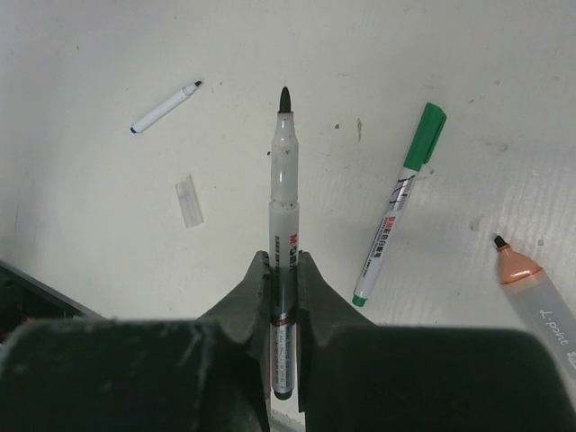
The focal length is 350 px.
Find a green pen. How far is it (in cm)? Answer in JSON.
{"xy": [433, 121], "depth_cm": 21.5}
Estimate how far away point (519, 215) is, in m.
0.21
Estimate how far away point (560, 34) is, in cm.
19.4
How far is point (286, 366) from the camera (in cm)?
12.4
